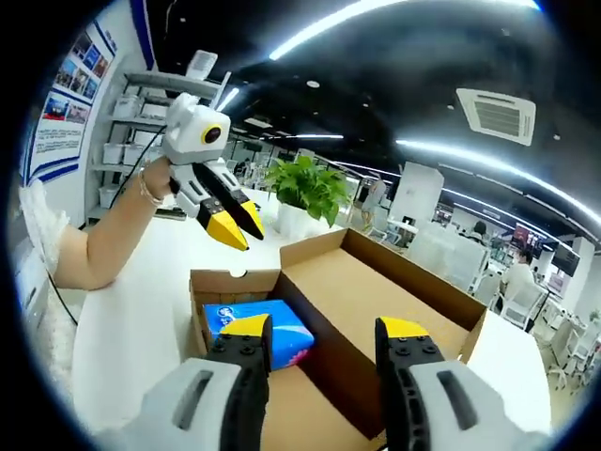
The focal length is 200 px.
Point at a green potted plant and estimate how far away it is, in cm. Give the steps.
Pixel: (310, 192)
Endpoints: (280, 201), (345, 185)
Apparent size = √((345 - 280)² + (201 - 185)²) = 67 px
Real size ≈ 25.5 cm
Depth = focal length × real size / apparent size = 200 × 25.5 / 67 = 76.1 cm
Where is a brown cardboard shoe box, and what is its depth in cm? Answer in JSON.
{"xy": [341, 281], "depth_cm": 29.9}
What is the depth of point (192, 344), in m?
0.199
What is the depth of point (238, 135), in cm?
498.3
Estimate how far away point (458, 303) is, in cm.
21.1
